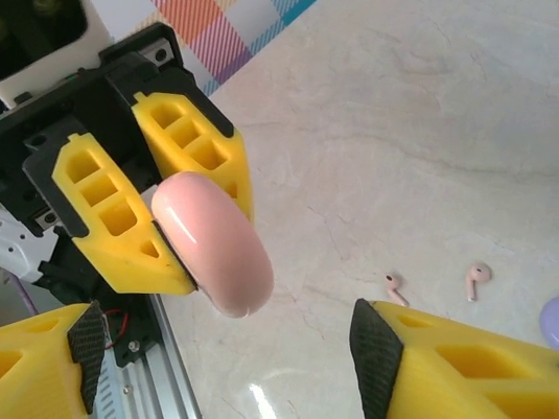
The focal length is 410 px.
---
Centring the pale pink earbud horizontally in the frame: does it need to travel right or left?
left
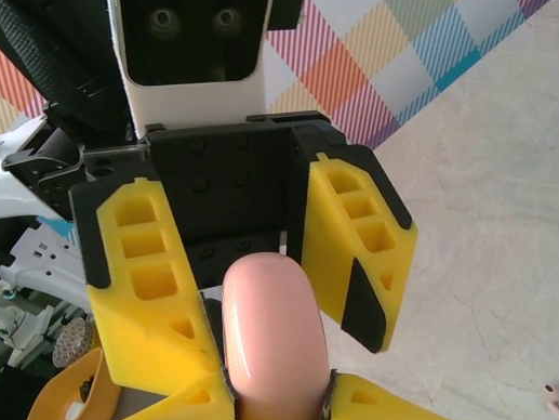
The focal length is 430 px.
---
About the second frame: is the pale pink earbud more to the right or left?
right
